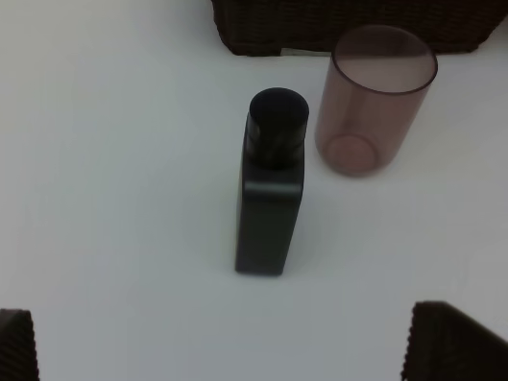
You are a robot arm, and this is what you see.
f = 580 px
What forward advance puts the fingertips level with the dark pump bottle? 0.18 m
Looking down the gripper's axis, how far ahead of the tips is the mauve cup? 0.30 m
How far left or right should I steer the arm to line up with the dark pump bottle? right 0.03 m
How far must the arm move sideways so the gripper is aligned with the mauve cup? right 0.12 m
